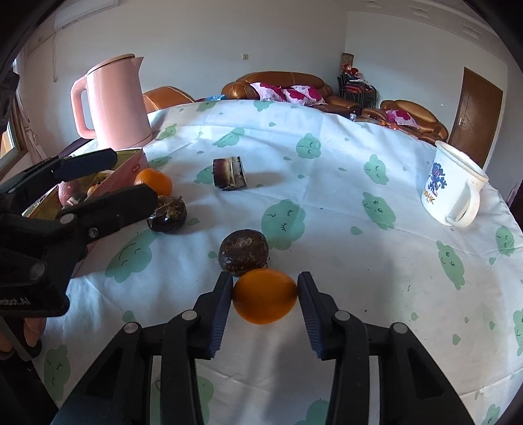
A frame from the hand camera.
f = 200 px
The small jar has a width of 0.04 meters.
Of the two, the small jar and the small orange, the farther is the small jar.
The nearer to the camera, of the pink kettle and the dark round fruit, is the dark round fruit.
